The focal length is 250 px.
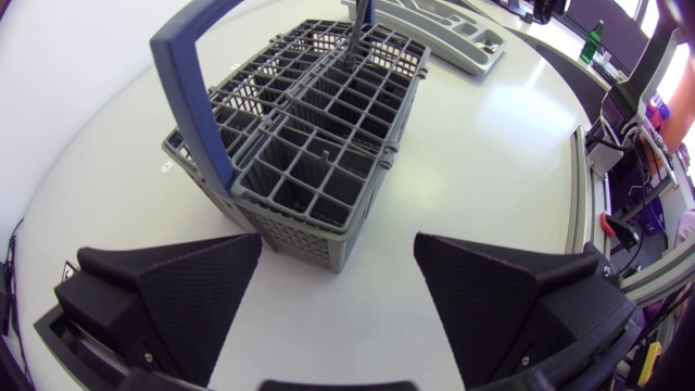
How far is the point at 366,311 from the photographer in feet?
0.64

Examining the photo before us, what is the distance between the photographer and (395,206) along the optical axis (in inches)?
9.93

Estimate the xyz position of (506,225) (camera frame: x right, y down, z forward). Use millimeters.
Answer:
(199, 56, 237)

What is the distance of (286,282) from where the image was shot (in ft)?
0.69

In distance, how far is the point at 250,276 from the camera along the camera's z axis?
0.299ft

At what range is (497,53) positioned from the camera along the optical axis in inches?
16.30

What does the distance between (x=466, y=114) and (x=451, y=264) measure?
0.33m

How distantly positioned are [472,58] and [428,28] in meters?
0.12

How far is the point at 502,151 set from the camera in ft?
0.97

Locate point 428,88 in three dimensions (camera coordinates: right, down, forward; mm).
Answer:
(148, -145, 364)

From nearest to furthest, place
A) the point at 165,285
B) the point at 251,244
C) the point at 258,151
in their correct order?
the point at 165,285
the point at 251,244
the point at 258,151

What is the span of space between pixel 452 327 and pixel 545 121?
483 mm

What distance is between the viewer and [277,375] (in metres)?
0.16

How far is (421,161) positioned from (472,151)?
0.08 meters

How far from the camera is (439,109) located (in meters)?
0.34

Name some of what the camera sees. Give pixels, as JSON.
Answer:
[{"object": "slim grey utensil", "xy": [361, 16]}]

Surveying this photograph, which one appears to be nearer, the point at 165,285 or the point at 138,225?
the point at 165,285

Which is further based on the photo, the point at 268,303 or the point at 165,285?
the point at 268,303
